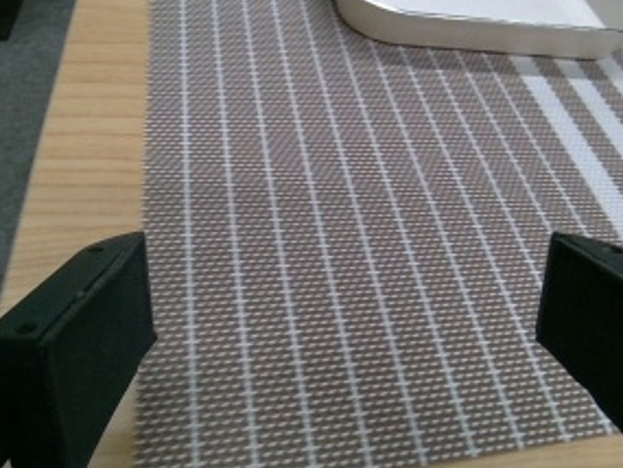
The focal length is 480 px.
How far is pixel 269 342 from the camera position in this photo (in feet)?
0.395

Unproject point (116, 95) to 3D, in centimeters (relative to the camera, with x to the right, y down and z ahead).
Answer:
(-6.6, -4.7, 16.0)

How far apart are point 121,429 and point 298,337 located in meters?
0.046

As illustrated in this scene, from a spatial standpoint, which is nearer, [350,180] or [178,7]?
[350,180]

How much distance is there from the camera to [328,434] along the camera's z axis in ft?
0.362

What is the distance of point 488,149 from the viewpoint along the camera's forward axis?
172 mm

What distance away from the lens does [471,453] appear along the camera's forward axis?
0.369ft

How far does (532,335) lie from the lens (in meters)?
0.133

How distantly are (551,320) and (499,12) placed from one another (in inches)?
7.51

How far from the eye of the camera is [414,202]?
0.153 m

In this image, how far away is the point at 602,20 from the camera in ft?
0.781

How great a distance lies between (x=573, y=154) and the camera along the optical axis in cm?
17.8

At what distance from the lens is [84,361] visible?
0.068 m

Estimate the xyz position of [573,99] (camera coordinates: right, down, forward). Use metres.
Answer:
(0.110, -0.056, 0.199)

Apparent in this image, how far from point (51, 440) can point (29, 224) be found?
3.29 inches

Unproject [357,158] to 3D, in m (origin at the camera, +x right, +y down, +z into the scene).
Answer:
(0.015, -0.025, 0.160)

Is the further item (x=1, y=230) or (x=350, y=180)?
(x=1, y=230)

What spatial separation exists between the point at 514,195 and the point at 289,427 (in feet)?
0.352

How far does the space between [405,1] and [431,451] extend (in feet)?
0.636

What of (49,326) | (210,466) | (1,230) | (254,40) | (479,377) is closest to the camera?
(49,326)

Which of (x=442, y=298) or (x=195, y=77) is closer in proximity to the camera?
(x=442, y=298)

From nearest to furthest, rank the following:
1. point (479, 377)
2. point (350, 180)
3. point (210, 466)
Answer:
1. point (210, 466)
2. point (479, 377)
3. point (350, 180)

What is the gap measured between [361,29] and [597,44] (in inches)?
4.09
